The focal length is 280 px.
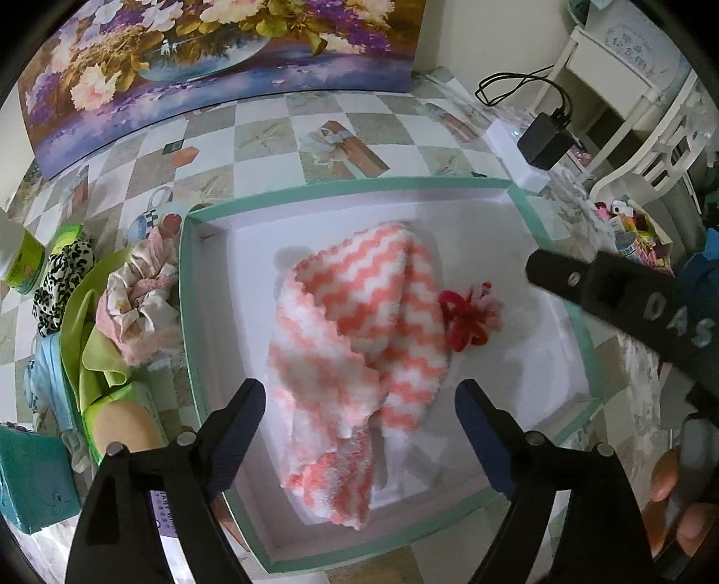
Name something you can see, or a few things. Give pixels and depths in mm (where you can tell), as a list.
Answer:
- pink-and-white zigzag fluffy cloth [360,342]: 147 mm
- red-and-pink yarn scrunchie [470,317]: 173 mm
- teal box [32,481]
- leopard-print scrunchie [63,283]
- flower painting [216,59]
- floral scrunchie [139,292]: 137 mm

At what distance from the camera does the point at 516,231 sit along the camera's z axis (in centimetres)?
23.8

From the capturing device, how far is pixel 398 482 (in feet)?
0.493

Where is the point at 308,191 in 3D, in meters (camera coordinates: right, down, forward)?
(-0.035, -0.083, 0.179)

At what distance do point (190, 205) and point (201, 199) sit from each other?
0.011 meters

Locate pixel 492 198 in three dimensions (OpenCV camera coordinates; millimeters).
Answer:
(137, -112, 242)

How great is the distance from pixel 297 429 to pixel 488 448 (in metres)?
0.085

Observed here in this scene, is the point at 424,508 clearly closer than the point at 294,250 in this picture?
Yes

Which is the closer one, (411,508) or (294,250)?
(411,508)

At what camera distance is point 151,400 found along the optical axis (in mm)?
139

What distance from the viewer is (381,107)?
0.277 metres

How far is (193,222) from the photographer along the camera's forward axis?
16.0 centimetres

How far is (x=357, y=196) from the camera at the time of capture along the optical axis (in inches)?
7.88

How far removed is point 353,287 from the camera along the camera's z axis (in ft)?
0.534

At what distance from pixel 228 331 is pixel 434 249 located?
0.536ft

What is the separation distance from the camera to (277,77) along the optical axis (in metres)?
0.247

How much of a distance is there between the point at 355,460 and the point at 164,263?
173 millimetres

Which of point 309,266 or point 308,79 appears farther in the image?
point 308,79
